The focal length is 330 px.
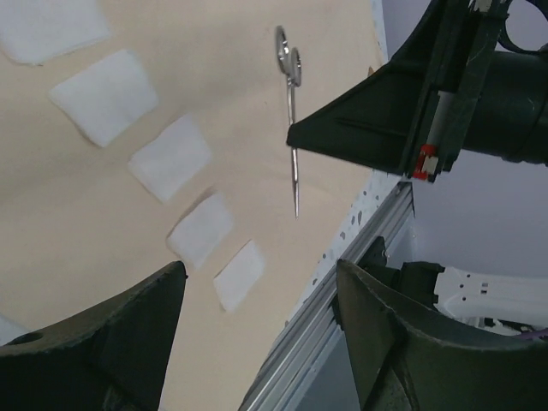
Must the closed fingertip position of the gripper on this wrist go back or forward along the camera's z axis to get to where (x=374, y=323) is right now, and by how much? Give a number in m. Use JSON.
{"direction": "back", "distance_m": 0.054}

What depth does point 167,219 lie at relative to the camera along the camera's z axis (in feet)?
0.950

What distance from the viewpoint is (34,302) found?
0.717 ft

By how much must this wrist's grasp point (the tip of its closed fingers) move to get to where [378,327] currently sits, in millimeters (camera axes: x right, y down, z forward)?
(35, 8, -57)

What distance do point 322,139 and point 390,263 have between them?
57.1 cm

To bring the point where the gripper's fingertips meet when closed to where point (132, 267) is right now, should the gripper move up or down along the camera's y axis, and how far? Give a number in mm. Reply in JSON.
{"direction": "down", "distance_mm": 24}

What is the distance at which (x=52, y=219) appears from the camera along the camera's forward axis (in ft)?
0.728

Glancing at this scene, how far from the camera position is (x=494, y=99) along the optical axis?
0.582 ft

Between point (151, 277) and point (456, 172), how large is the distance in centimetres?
73.3

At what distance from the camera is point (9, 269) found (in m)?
0.207

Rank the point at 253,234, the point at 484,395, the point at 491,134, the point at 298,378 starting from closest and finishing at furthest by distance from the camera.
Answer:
the point at 484,395
the point at 491,134
the point at 253,234
the point at 298,378

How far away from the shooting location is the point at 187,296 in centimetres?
31.3

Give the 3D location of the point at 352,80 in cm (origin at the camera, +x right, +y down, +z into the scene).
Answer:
(11.6, -20.4, 52.8)

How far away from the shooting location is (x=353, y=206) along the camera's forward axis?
0.571m

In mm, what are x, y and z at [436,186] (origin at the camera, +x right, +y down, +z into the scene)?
(353, -50, 748)

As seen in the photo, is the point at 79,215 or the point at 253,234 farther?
the point at 253,234

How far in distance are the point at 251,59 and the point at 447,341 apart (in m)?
0.346

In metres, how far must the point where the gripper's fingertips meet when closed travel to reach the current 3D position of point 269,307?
0.279

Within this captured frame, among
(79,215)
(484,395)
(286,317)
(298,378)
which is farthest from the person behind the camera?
(298,378)

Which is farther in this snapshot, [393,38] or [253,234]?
[393,38]

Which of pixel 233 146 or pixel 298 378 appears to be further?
pixel 298 378

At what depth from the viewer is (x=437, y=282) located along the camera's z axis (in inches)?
19.44

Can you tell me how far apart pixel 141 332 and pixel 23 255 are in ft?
0.551

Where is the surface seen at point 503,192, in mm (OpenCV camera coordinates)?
(456, -33, 672)

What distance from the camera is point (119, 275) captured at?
10.28 inches

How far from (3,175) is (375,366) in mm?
231

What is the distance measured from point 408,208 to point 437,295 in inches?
13.30
